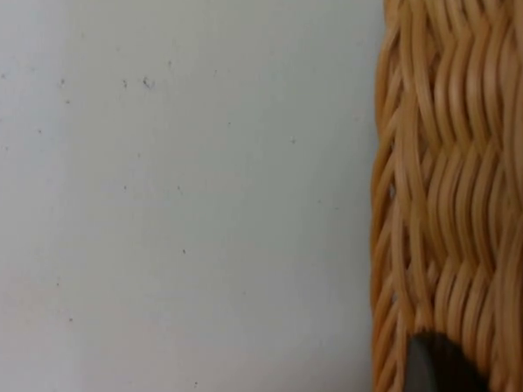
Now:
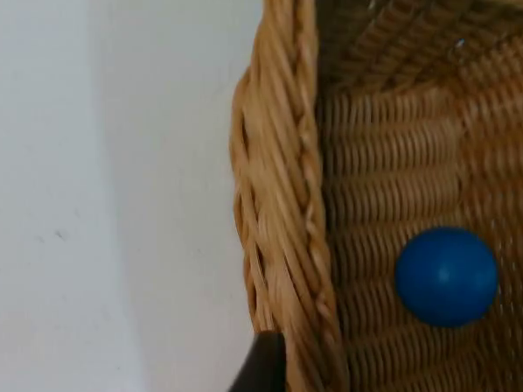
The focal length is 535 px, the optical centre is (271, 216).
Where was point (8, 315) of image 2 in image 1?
[55, 178]
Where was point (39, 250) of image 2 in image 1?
[99, 112]
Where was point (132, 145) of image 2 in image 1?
[216, 14]
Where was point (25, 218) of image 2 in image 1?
[88, 71]
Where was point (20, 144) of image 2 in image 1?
out of view
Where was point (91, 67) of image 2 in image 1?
out of view
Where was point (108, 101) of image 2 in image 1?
out of view
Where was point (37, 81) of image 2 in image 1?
out of view
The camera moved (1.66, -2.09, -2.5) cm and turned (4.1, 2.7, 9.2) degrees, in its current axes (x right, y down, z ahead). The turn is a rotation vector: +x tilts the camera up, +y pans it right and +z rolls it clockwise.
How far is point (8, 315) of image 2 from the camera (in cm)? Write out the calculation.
In image 1: (55, 178)
Lens distortion: small
With the camera's turn undone = (55, 178) rotated by (-4.1, -2.7, -9.2) degrees = (25, 254)
Shift in y = 254 - 315 = -61 px
Pixels from centre = 254 - 216 = 38 px
Depth = (focal length * move down - pixels from centre * move ahead) / shift = (535 * (-2.09) - 38 * (-2.5)) / (-61) = (-1118.15 - (-95)) / (-61) = -1023.15 / (-61) = 16.8 cm
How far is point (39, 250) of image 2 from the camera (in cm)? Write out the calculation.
In image 1: (99, 112)
Lens distortion: small
With the camera's turn undone = (99, 112) rotated by (-4.1, -2.7, -9.2) degrees = (61, 181)
Shift in y = 181 - 250 = -69 px
Pixels from centre = 181 - 216 = -35 px
Depth = (focal length * move down - pixels from centre * move ahead) / shift = (535 * (-2.09) - (-35) * (-2.5)) / (-69) = (-1118.15 - 87.5) / (-69) = -1205.65 / (-69) = 17.5 cm
